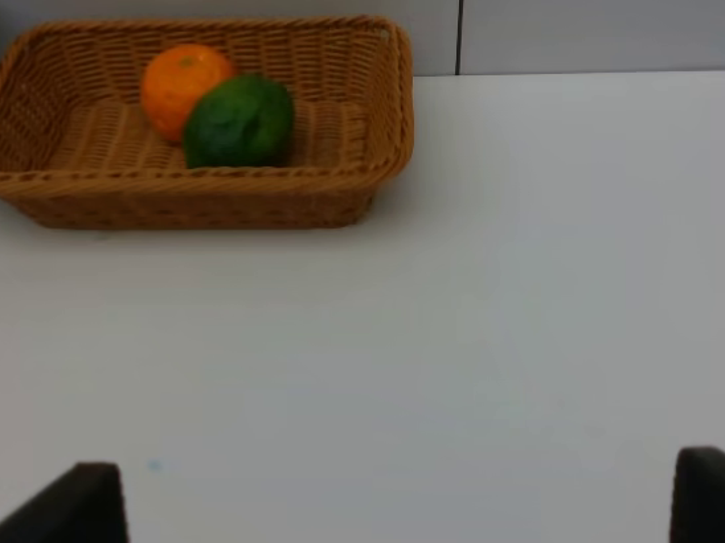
How far off is the point at (230,225) from whoever took this picture? (in inches) Leave out the unit. Answer: 21.7
Can you see whether the point at (281,78) or the point at (425,338) is farther from the camera? Answer: point at (281,78)
Tell me the distance from the camera to the point at (394,202). (in inches) Leave out the unit. Answer: 22.5
Please identify which of the point at (54,514) and the point at (650,0) is nearest the camera. Answer: point at (54,514)
Quick one: depth of the point at (279,474)? (in inches) Leave out the unit. Answer: 16.6
Checking: how far is the point at (230,225) from the point at (281,78)? (in inches) Leave out the unit. Answer: 6.2
How much distance lies between the point at (279,474) and the point at (650,0), point to point? (in inches) Leave out the unit. Answer: 18.3
